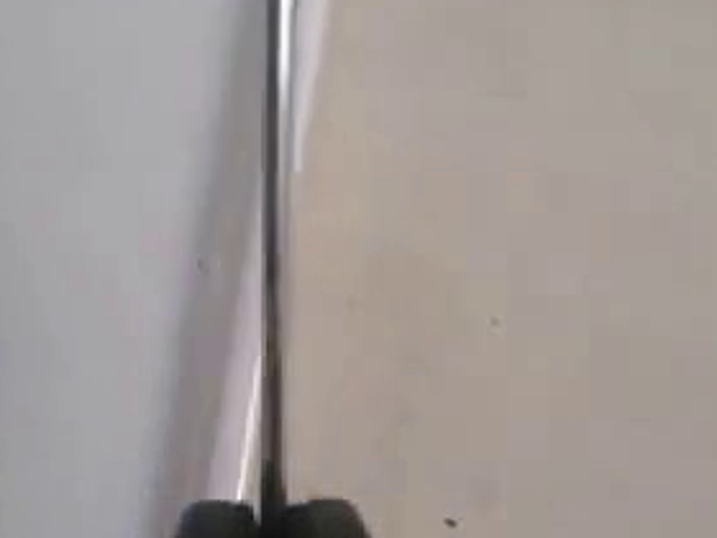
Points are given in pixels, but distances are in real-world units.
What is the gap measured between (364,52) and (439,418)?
0.063 meters

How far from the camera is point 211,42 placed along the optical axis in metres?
0.224

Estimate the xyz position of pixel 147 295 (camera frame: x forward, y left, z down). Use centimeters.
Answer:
(22.4, 3.8, 0.5)

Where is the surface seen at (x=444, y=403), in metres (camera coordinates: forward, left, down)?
(0.207, -0.014, 0.022)

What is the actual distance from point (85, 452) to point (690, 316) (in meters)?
0.106

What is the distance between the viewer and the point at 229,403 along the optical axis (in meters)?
0.211

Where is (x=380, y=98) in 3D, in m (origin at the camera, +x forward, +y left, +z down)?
(0.214, -0.004, -0.029)

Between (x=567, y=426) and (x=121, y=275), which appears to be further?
(x=121, y=275)

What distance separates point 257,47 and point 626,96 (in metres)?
0.064

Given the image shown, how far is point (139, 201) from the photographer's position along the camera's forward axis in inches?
8.89

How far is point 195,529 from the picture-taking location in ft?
0.359

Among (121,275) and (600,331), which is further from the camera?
(121,275)

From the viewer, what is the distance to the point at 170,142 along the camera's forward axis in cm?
22.5

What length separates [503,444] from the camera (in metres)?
0.204

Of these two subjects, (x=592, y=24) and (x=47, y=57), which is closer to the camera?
(x=592, y=24)

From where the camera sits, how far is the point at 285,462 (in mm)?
213

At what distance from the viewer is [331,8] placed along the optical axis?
21.8 centimetres

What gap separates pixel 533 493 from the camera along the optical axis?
0.663 feet

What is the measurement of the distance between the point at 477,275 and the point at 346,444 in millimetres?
36

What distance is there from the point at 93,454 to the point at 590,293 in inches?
3.61

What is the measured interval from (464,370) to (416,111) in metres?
0.044
